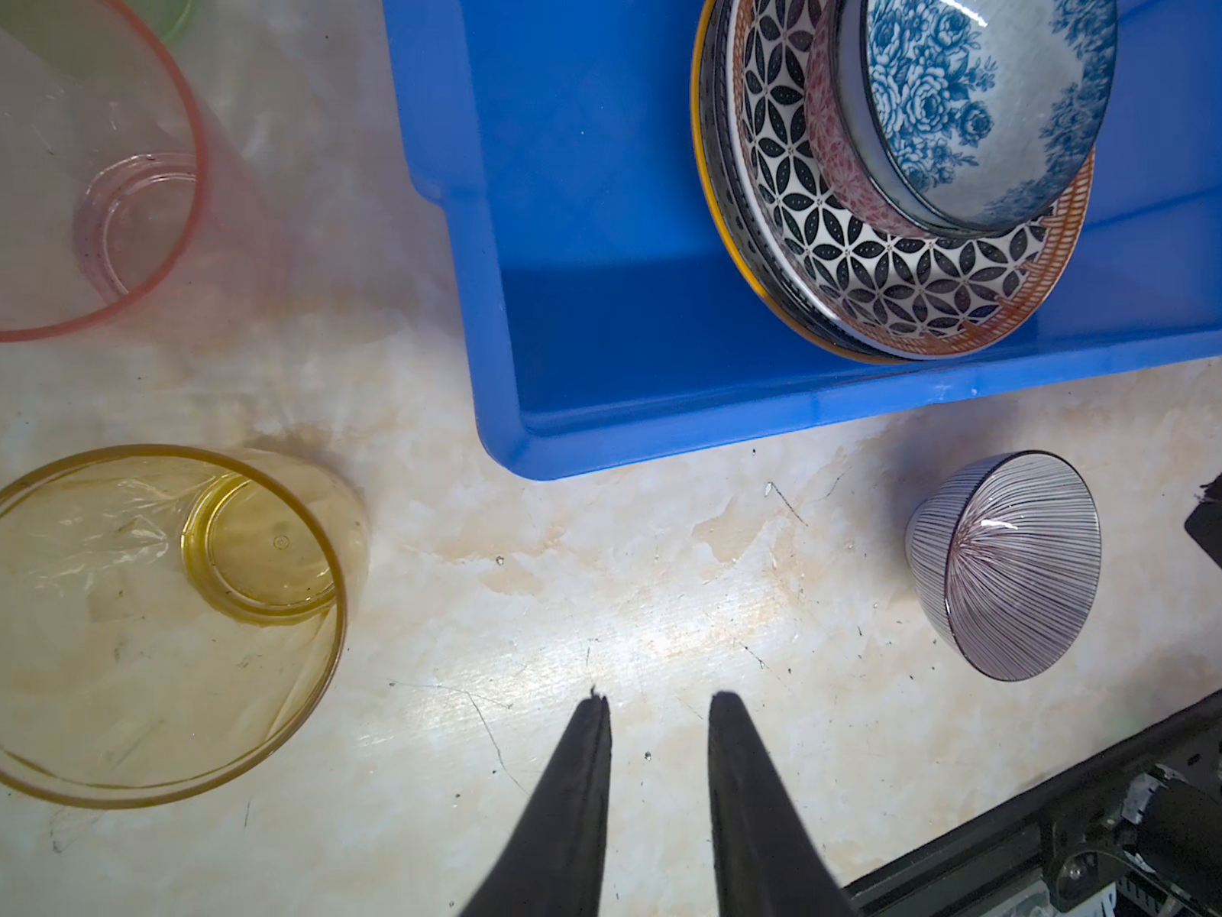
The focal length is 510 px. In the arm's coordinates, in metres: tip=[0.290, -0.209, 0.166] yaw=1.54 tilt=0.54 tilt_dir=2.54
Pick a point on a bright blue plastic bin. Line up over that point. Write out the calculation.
Bright blue plastic bin: at (634, 358)
Going straight down, the gripper lands at: (547, 548)
Gap right in the picture ≈ 0.041 m
Gap up in the picture ≈ 0.085 m
Picture right, in the arm's axes = (cos(yaw), sin(yaw)) = (cos(1.54), sin(1.54)) = (0.031, 1.000)
Picture up, in the arm's axes = (-sin(yaw), cos(yaw)) = (-1.000, 0.031)
Move = gap right * picture right + gap up * picture up = 0.041 * (0.031, 1.000) + 0.085 * (-1.000, 0.031) = (-0.084, 0.044) m
Target = tip + move = (0.290, -0.209) + (-0.084, 0.044) = (0.206, -0.165) m
Distance to move = sqrt((-0.084)^2 + 0.044^2) = 0.095 m
Lined up already (within 0.02 m)? 0.095 >= 0.02, so no
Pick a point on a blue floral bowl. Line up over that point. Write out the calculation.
Blue floral bowl: at (970, 84)
Going straight down, the gripper lands at: (547, 548)
Gap right in the picture ≈ 0.178 m
Gap up in the picture ≈ 0.196 m
Picture right, in the arm's axes = (cos(yaw), sin(yaw)) = (cos(1.54), sin(1.54)) = (0.031, 1.000)
Picture up, in the arm's axes = (-sin(yaw), cos(yaw)) = (-1.000, 0.031)
Move = gap right * picture right + gap up * picture up = 0.178 * (0.031, 1.000) + 0.196 * (-1.000, 0.031) = (-0.190, 0.184) m
Target = tip + move = (0.290, -0.209) + (-0.190, 0.184) = (0.100, -0.025) m
Distance to move = sqrt((-0.190)^2 + 0.184^2) = 0.264 m
Lined up already (within 0.02 m)? 0.264 >= 0.02, so no
